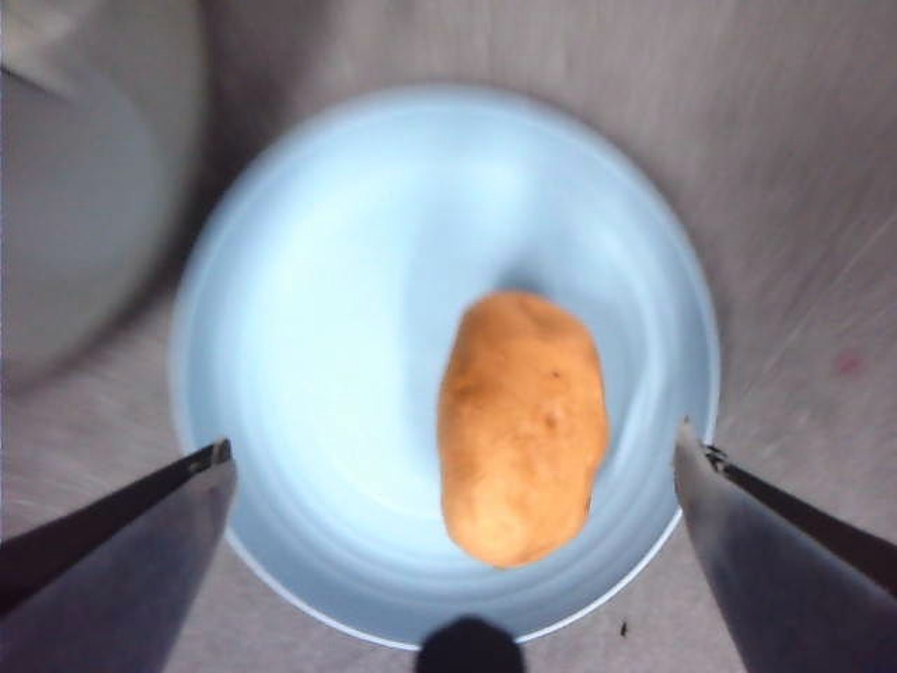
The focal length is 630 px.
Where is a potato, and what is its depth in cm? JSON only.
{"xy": [523, 426], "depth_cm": 19.9}
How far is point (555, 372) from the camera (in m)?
0.20
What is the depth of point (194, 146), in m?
0.23
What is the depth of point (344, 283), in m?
0.26
